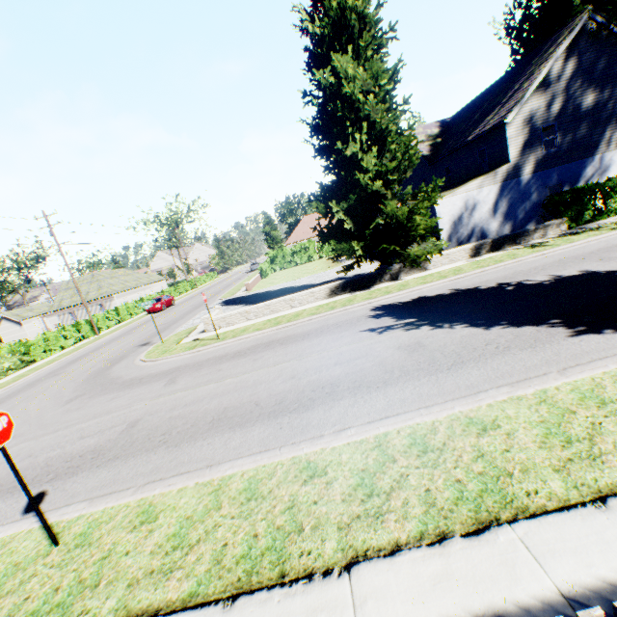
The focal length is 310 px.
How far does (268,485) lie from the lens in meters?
4.73

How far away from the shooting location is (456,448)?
441 cm

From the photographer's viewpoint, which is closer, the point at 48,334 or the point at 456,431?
the point at 456,431

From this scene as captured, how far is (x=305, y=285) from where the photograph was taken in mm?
24453

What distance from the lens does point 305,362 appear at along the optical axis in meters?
9.25

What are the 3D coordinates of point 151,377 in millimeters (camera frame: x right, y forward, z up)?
(-6157, 12125, -2709)

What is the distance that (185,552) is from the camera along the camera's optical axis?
399cm

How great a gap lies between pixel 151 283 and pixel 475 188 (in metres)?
60.7

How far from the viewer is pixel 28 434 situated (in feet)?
32.2

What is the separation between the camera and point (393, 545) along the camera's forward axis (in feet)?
11.0

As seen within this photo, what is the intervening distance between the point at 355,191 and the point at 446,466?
13.1 metres

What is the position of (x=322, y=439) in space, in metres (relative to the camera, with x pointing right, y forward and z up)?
(0.25, 5.62, -2.38)

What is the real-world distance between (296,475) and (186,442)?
3255 millimetres

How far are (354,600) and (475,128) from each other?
27290mm

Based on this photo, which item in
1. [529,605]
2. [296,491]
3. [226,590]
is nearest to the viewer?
[529,605]

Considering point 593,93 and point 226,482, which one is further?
point 593,93

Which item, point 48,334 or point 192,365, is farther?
point 48,334

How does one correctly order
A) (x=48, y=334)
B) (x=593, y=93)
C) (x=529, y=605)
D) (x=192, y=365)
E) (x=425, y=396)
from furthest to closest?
(x=48, y=334)
(x=593, y=93)
(x=192, y=365)
(x=425, y=396)
(x=529, y=605)

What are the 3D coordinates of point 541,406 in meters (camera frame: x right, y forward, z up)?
(3.58, 4.75, -1.51)

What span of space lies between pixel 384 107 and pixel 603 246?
36.7 ft

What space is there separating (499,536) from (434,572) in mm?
784

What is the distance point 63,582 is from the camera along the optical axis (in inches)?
160

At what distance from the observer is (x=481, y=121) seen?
2184cm
